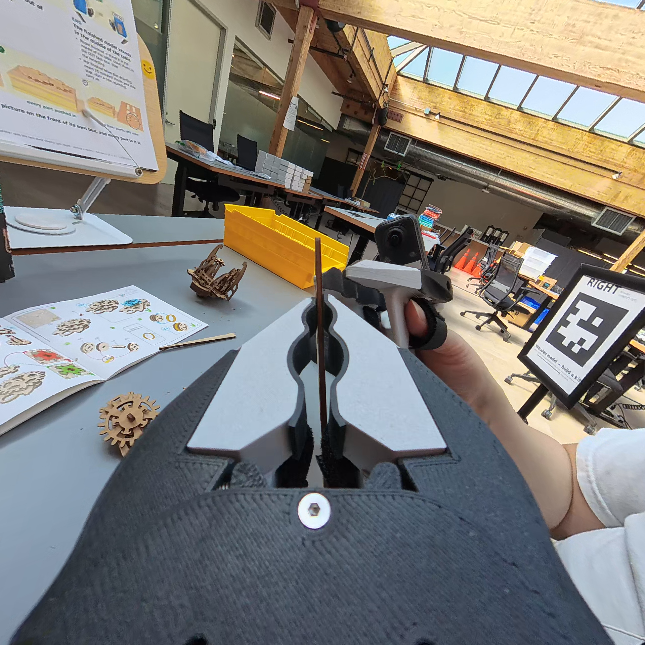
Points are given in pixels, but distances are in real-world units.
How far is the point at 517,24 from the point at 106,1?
15.264 feet

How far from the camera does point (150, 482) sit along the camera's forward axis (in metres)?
0.059

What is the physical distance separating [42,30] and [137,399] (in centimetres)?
50.4

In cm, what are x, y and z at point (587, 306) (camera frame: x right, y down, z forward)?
(67.1, -4.1, 68.5)

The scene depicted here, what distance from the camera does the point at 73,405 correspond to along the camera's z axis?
0.242 meters

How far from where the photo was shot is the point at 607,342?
0.607 meters

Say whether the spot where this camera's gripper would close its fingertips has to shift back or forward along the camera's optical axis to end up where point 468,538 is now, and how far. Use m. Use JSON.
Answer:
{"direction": "back", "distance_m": 0.106}

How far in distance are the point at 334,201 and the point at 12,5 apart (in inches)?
186.67

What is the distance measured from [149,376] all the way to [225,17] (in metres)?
6.109

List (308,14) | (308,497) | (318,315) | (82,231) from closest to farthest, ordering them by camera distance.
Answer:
(308,497) → (318,315) → (82,231) → (308,14)

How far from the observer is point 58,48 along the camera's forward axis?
1.210ft

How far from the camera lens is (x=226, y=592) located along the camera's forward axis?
0.041 metres

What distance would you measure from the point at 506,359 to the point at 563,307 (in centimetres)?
266.6

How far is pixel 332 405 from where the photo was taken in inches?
2.95

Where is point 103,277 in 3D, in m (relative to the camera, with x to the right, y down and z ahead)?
(-0.337, -0.070, 0.417)

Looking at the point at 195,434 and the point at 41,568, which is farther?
the point at 41,568

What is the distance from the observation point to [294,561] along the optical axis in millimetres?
44

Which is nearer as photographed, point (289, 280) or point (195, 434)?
point (195, 434)

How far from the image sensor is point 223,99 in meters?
4.671

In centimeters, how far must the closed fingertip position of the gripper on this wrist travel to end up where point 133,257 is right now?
50.4

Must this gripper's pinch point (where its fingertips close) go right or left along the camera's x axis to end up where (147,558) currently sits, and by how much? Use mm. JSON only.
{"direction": "left", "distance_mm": 28}

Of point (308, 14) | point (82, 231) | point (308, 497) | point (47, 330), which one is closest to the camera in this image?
point (308, 497)

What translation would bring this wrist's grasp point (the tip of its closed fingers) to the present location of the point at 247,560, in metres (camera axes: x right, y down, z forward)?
(-0.012, 0.053, -0.108)

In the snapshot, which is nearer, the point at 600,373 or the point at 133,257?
the point at 133,257

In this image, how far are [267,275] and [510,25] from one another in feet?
15.253

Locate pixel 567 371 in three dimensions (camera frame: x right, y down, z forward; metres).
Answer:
(0.615, 0.122, 0.679)

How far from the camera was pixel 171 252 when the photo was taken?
0.575 metres
